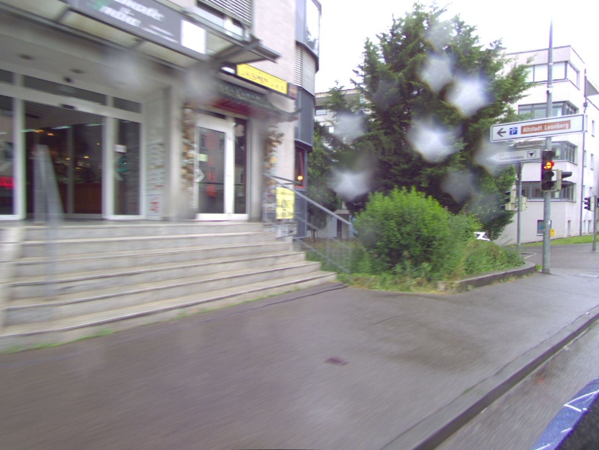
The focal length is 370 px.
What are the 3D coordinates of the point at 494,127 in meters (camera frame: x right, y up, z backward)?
(5.96, 2.88, -11.73)

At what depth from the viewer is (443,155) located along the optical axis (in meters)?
12.0

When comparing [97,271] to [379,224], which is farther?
[379,224]

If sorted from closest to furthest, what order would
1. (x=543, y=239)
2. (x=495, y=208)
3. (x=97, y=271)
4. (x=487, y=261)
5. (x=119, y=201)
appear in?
(x=97, y=271)
(x=119, y=201)
(x=487, y=261)
(x=495, y=208)
(x=543, y=239)

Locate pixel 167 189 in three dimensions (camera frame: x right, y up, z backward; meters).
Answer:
(-2.80, 0.72, -7.75)

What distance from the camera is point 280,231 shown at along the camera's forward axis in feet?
25.7

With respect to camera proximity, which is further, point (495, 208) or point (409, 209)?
point (495, 208)

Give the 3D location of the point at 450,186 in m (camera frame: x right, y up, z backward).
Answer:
(5.56, 1.36, -14.05)

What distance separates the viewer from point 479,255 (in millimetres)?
8996

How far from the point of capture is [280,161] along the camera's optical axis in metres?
10.3

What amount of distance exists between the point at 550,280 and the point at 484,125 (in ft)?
16.9

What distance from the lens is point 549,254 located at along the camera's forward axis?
69.4 ft

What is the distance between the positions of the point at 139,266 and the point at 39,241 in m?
1.19

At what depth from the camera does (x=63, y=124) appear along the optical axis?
9.68m

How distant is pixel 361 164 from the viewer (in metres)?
14.5

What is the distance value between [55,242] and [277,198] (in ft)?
15.3

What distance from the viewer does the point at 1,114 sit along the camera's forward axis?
31.1 ft

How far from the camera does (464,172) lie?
1343 cm

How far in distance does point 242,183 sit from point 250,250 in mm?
3374

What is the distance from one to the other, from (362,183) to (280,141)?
6.42 metres

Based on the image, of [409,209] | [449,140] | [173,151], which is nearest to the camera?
[173,151]

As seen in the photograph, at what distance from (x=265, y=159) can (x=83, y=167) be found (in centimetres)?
472

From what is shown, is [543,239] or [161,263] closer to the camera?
[161,263]
